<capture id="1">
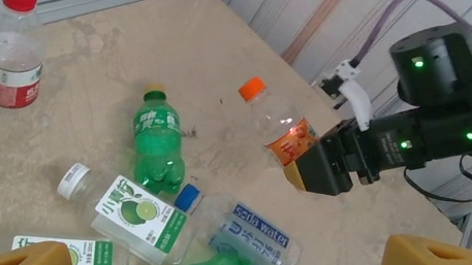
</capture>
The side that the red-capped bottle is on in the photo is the left.
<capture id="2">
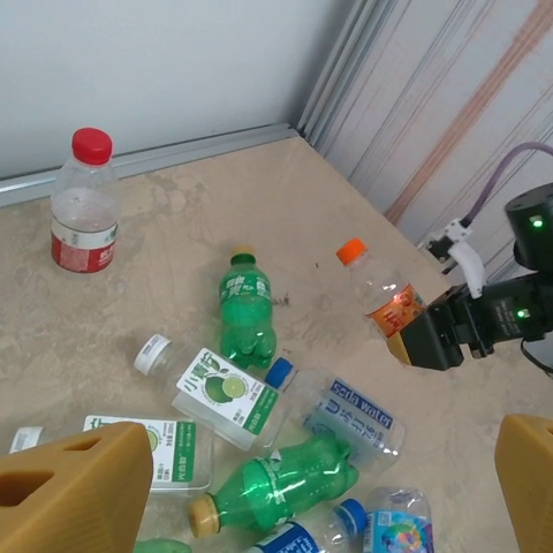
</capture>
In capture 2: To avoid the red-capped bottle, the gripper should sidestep right.
